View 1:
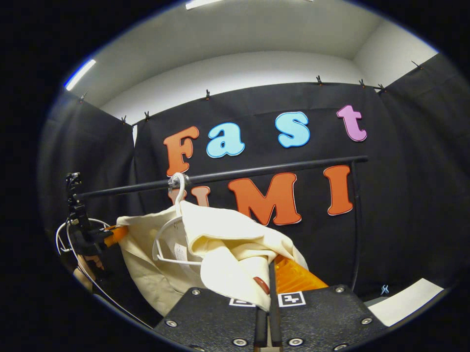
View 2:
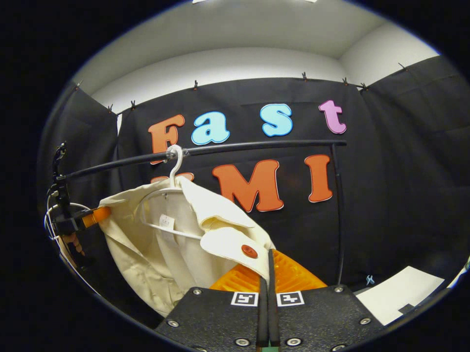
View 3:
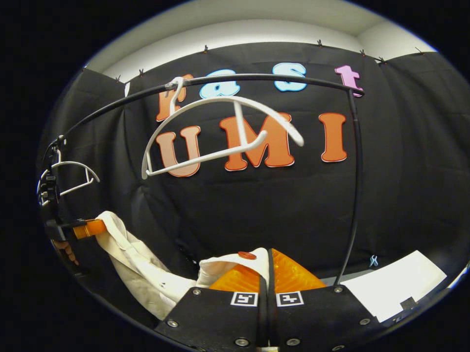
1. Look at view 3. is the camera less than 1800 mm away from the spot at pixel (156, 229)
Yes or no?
yes
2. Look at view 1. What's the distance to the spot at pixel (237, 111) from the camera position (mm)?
910 mm
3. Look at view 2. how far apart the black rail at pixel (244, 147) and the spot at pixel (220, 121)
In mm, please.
674 mm
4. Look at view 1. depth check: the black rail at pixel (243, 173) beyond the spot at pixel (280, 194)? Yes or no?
no
